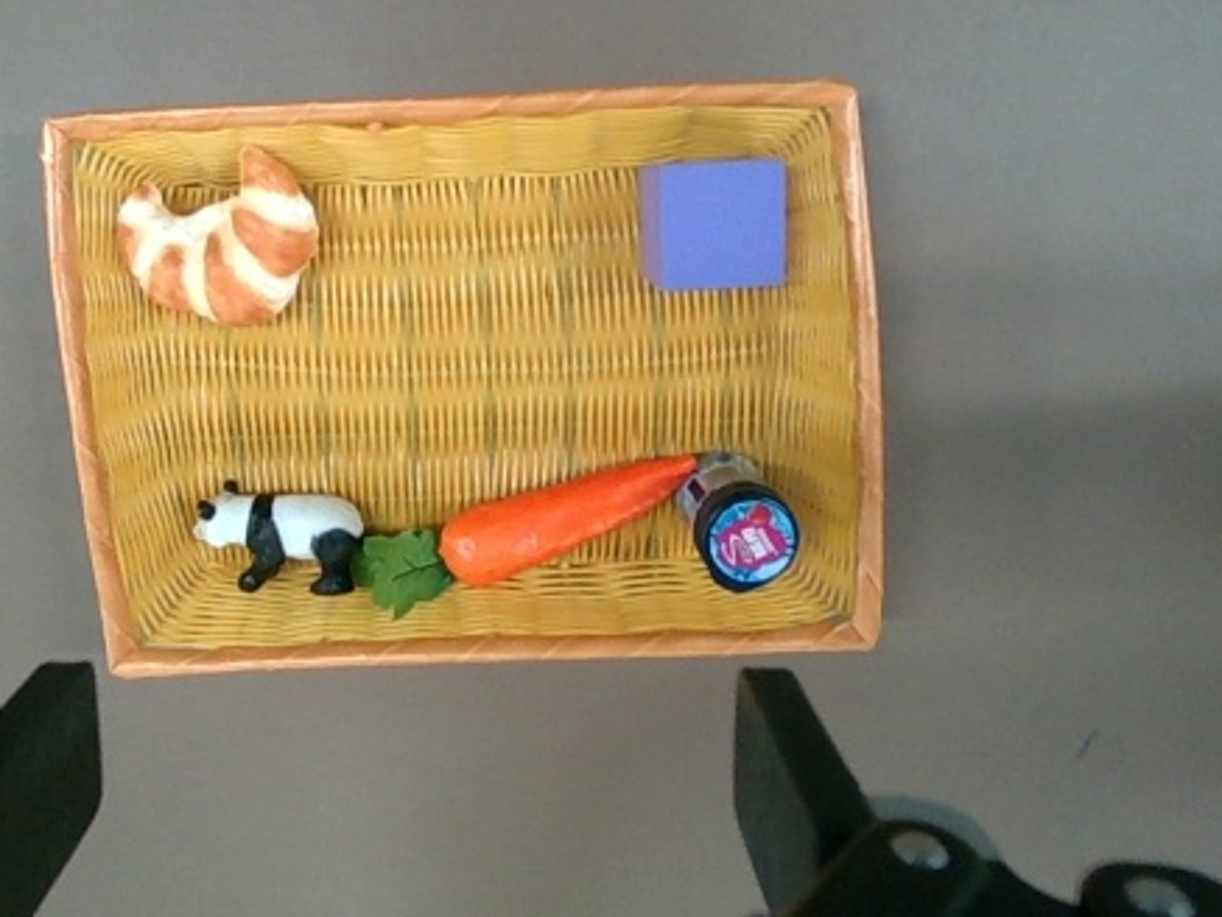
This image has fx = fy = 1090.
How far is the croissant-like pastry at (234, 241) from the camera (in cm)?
56.0
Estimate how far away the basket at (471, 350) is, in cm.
53.4
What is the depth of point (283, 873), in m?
0.630
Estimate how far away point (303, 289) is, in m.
0.586
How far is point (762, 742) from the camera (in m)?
0.135
